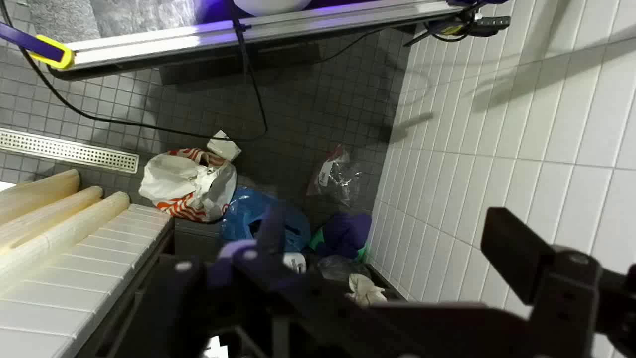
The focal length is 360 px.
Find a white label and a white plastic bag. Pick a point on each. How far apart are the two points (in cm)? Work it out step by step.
White label: at (325, 172), depth ≈ 144.6 cm
White plastic bag: at (189, 183), depth ≈ 123.2 cm
Offset in the image plane ≈ 46.7 cm
Depth offset = 144.6 - 123.2 = 21.4 cm
Straight-line distance = √(offset in the image plane² + depth offset²) = √(46.7² + 21.4²) = 51.4 cm
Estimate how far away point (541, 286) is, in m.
0.095
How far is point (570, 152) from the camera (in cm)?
71.3
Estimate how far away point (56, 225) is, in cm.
85.5
